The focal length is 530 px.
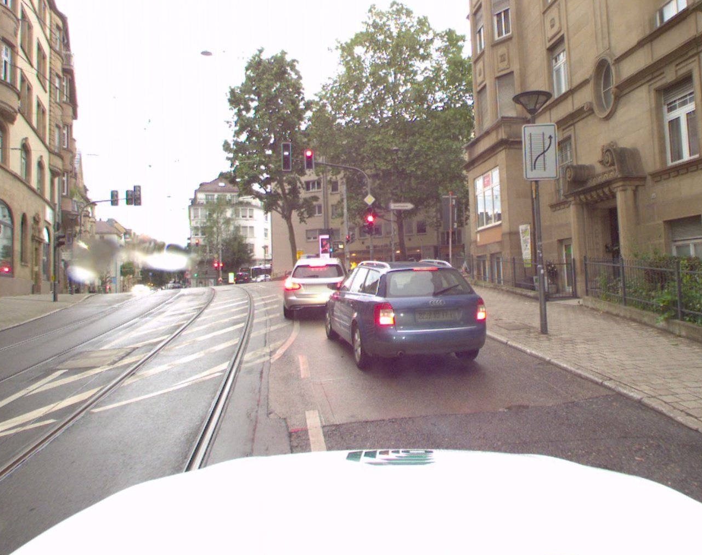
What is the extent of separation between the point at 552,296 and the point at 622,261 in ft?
8.69

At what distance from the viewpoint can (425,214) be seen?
58084mm

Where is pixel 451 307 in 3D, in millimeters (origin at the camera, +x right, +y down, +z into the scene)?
(1313, 376, 6775)

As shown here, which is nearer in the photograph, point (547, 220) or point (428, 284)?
point (428, 284)

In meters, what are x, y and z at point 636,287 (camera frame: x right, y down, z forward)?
(6.09, 0.20, 10.92)

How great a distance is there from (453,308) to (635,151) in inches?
363

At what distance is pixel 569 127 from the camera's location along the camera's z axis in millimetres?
16150

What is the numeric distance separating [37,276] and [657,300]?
3154 centimetres

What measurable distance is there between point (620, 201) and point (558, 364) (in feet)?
25.2

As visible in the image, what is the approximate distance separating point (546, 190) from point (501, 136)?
2731 mm

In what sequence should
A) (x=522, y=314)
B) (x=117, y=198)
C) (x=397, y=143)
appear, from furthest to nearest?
(x=397, y=143) → (x=117, y=198) → (x=522, y=314)

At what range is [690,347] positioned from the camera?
749cm

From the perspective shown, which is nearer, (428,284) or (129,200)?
(428,284)

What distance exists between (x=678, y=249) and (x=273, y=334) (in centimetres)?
956

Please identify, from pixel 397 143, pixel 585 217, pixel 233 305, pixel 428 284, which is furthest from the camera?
pixel 397 143

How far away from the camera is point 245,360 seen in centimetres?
793

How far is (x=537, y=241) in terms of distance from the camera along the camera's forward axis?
18.7 meters

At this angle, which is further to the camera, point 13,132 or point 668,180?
point 13,132

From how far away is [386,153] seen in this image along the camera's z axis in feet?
145

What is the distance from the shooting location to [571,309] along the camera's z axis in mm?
12054

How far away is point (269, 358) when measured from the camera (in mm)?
8074

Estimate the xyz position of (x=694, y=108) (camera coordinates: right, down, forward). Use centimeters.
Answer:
(776, -374, 1132)

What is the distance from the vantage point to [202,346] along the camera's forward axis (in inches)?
380
